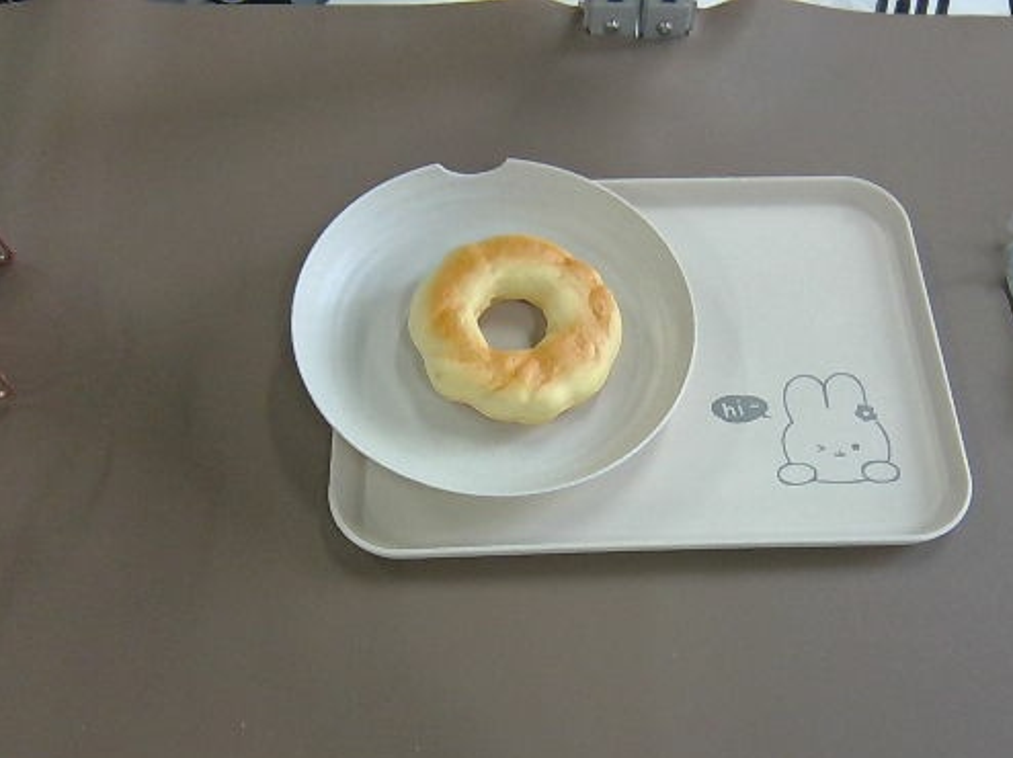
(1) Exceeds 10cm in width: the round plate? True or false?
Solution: true
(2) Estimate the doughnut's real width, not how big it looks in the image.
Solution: 10.2cm
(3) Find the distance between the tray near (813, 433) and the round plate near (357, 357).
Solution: 23.1cm
